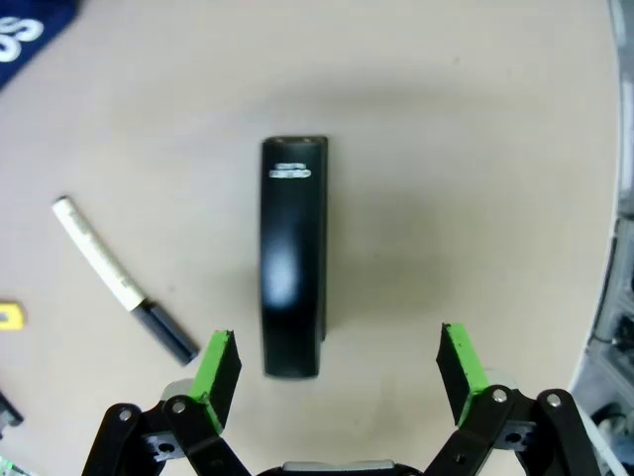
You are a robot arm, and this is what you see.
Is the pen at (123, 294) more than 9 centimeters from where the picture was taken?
Yes

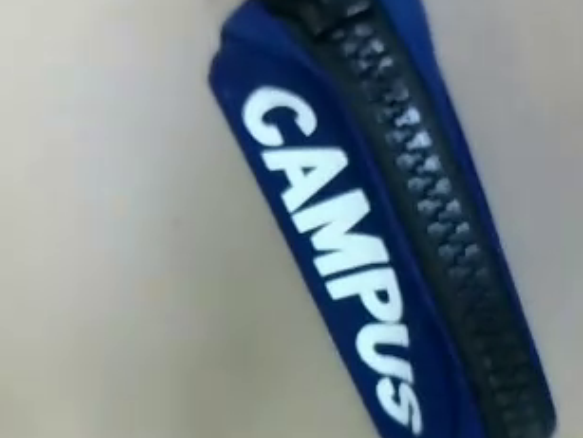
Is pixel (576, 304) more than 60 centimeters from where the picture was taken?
No

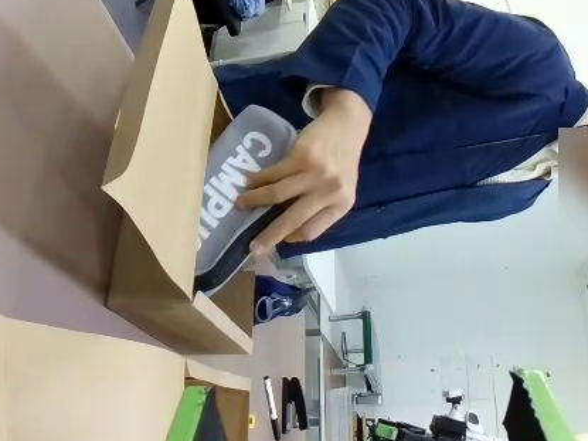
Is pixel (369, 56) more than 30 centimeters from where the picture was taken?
Yes

